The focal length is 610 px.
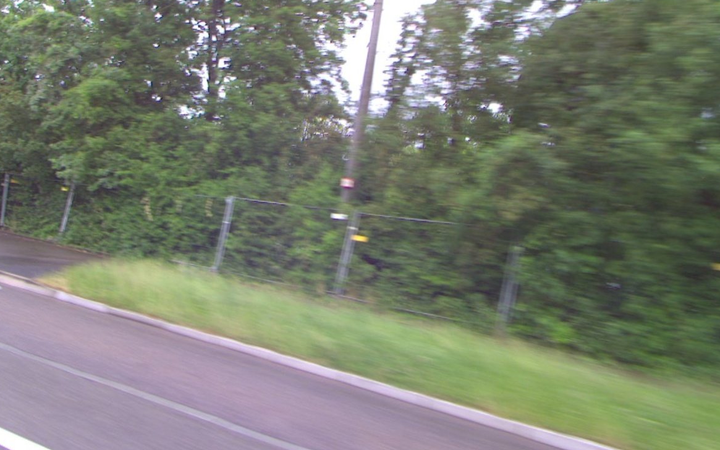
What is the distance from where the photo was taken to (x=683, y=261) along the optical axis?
10.4 meters

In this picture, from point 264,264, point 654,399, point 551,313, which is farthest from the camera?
point 264,264

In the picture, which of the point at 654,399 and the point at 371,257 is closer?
the point at 654,399

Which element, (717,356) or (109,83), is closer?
(717,356)

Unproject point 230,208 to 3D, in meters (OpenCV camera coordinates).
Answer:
(-3.32, -0.42, 15.26)

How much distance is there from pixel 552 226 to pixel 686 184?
6.81 feet

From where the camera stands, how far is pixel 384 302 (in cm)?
1240

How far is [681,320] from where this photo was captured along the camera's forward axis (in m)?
10.2

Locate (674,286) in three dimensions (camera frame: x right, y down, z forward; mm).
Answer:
(4818, 927, 10252)

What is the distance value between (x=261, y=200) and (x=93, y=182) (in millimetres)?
6150

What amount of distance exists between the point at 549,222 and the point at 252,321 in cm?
576

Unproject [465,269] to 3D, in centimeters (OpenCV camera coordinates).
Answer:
(210, 88, 1277)

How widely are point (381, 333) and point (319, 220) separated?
22.3 feet

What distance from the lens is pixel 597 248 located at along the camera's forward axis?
37.8 ft

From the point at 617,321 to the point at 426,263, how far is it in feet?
13.6

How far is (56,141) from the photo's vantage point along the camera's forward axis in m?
19.2

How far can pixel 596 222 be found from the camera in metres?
10.9

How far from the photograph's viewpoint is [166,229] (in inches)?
638

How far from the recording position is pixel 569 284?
449 inches

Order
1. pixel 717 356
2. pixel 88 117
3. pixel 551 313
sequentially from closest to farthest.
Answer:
pixel 717 356
pixel 551 313
pixel 88 117

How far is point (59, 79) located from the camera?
17.9 m

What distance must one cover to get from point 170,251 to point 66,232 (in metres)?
5.19

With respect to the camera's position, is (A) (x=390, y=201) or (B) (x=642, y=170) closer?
(B) (x=642, y=170)
